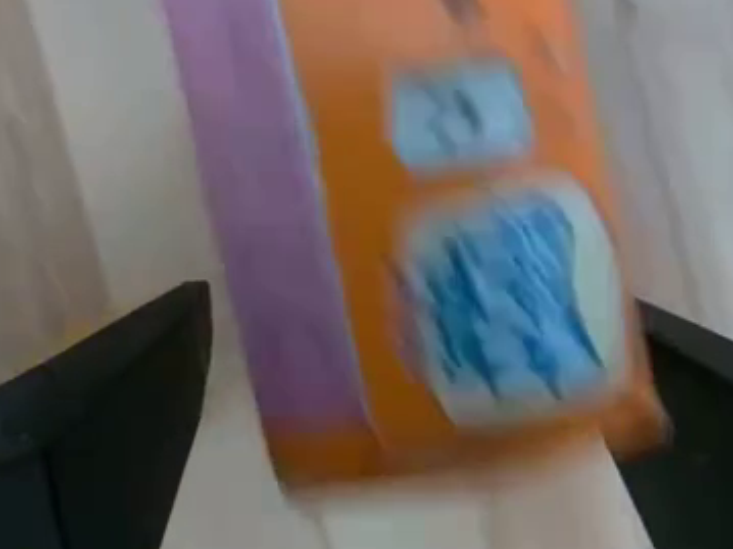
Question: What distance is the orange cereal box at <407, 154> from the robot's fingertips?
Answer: Roughly 1.8 inches.

